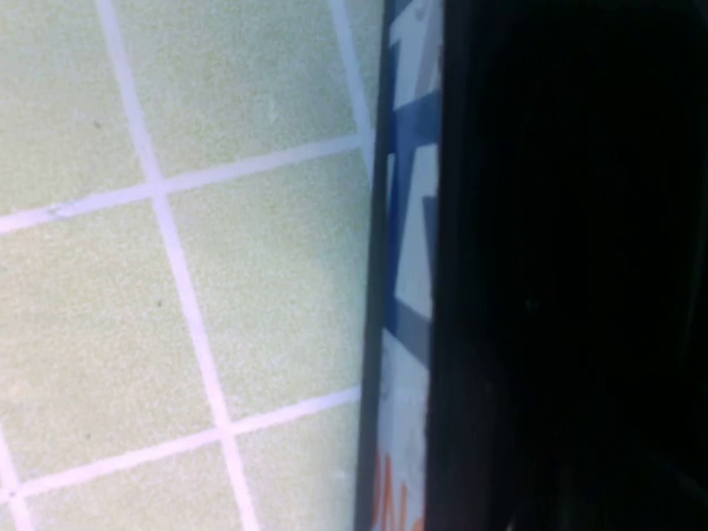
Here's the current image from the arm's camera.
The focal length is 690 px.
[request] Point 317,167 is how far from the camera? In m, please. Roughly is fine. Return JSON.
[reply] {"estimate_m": 0.13}
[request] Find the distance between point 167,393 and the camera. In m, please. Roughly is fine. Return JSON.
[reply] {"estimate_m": 0.13}
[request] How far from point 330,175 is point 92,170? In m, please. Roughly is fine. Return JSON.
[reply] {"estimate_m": 0.04}
